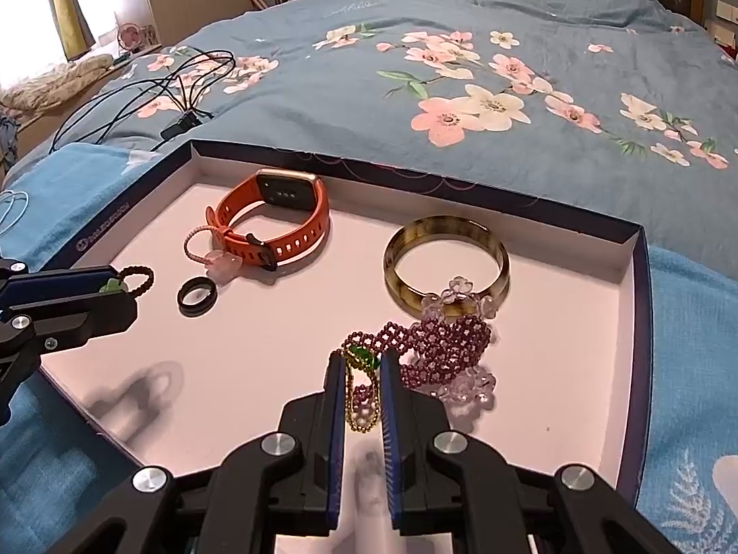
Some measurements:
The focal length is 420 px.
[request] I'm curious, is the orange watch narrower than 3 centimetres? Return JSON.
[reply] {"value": false}
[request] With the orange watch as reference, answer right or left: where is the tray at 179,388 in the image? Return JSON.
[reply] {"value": "left"}
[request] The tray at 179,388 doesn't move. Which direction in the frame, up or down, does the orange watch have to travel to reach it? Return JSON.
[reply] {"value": "down"}
